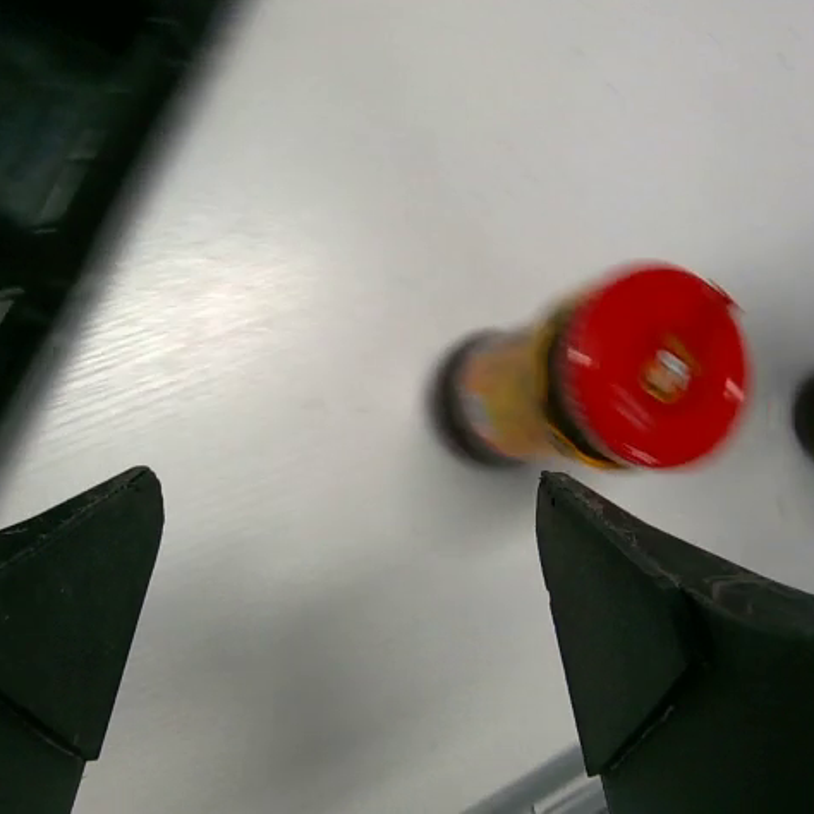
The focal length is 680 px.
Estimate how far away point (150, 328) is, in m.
0.298
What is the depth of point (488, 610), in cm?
33.0
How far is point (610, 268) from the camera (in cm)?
36.2
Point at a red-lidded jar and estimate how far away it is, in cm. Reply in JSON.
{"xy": [629, 376], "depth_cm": 20.2}
